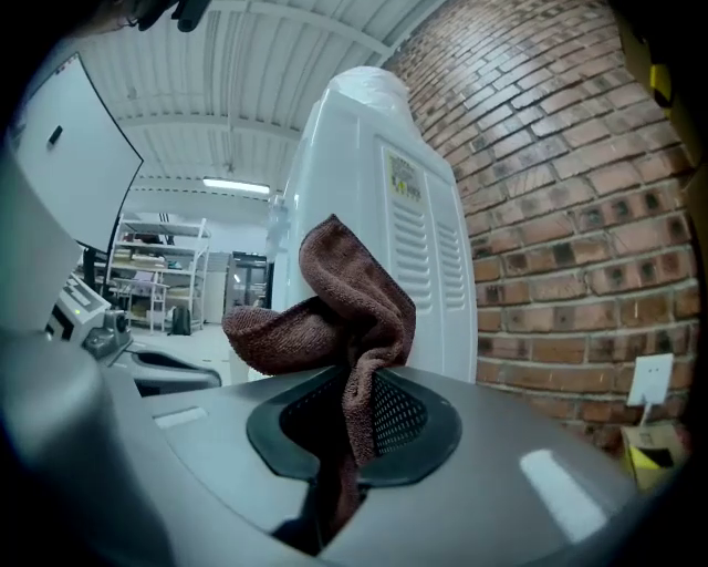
[request] Can you tell if the spot at pixel column 309, row 217 is closer to the camera than the spot at pixel column 206, row 275?
[reply] yes
[request] What is the depth value of the spot at pixel column 470, row 308? Measure in inches. No need to be exact.
[reply] 9 in
[request] The spot at pixel column 509, row 332 vs the spot at pixel column 298, row 232: is the first one nearer the camera?
[reply] no
[request] From the camera, how far is the spot at pixel column 214, row 184? Measure in inches. No need to be exact.
[reply] 84 in
[request] How far off is the spot at pixel column 248, row 186 from whoever took this picture? Measure in inches. No need to be exact.
[reply] 94 in
